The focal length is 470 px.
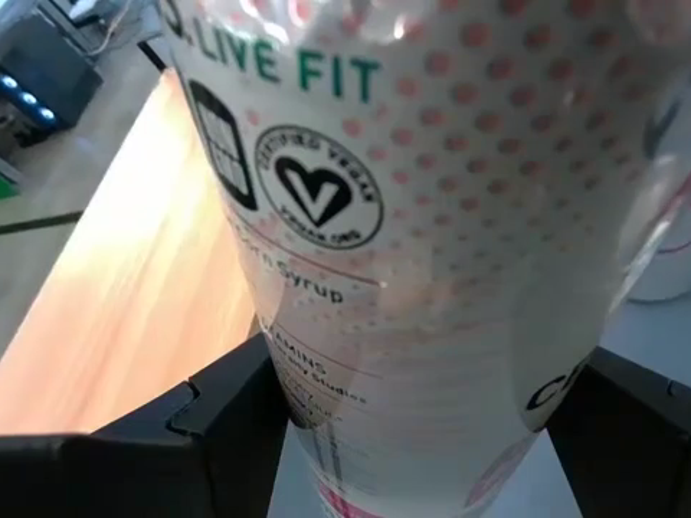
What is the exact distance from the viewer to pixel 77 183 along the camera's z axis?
2547mm

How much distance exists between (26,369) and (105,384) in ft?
0.22

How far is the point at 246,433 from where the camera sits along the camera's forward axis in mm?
74

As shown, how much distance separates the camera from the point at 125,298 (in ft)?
0.95

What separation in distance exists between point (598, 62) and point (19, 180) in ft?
11.08

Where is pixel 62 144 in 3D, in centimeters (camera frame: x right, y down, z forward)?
(-172.9, -70.1, 293.2)

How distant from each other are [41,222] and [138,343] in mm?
2657

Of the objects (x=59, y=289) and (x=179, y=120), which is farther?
(x=179, y=120)

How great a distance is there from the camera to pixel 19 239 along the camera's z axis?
8.121 ft

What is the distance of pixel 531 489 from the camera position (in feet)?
0.89

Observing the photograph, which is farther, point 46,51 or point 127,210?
point 46,51

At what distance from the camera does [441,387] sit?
2.37 inches

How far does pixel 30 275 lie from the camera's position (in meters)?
2.24

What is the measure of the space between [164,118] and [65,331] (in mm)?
202

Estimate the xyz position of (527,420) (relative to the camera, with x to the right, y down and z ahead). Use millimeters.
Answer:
(29, 26, 72)

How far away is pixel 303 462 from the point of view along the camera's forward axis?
34.9 cm

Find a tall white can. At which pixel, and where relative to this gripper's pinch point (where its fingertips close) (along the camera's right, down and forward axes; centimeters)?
(452, 216), offset (-0.6, -2.4, -6.6)

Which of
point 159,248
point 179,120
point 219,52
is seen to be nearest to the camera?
point 219,52
